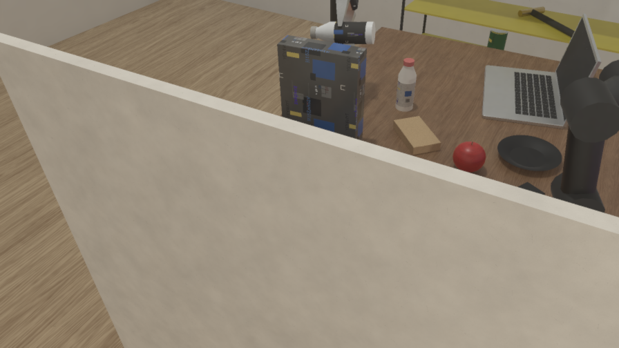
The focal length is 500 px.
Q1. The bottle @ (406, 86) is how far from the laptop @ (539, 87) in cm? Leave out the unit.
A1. 45

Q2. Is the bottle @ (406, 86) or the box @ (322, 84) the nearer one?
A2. box

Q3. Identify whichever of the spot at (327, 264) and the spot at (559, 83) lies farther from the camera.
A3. spot at (559, 83)

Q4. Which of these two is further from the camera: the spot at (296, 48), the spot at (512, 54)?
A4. spot at (512, 54)

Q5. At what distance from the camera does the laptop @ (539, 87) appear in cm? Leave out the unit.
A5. 155

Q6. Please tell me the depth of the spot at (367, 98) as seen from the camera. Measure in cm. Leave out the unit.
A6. 154

